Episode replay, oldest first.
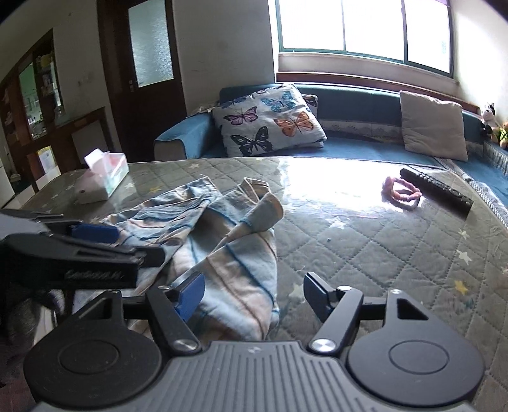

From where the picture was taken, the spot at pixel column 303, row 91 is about 1470 mm away.
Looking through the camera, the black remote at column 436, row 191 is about 327 mm away.
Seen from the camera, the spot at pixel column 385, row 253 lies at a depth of 245 mm.
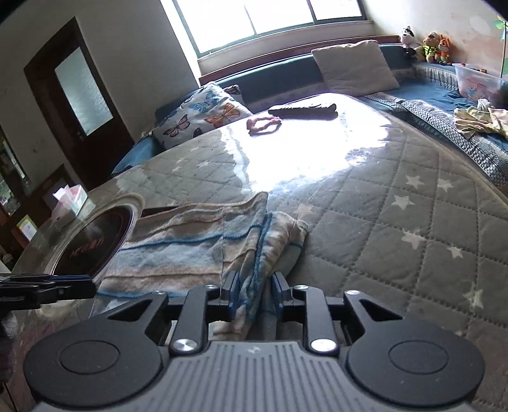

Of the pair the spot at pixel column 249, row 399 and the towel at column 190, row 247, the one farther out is the towel at column 190, row 247.
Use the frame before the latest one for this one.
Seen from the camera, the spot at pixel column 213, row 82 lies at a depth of 1654 mm.
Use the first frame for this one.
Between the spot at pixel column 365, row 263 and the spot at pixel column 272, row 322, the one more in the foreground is the spot at pixel column 272, row 322.
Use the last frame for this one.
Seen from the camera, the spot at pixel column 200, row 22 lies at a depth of 1823 mm.
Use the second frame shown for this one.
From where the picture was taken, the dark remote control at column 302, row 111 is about 452 mm away.
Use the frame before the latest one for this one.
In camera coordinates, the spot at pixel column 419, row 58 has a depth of 1604 mm.
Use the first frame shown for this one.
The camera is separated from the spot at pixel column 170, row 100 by 1894 mm.
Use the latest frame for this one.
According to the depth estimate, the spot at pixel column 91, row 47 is 1285 mm from the camera.
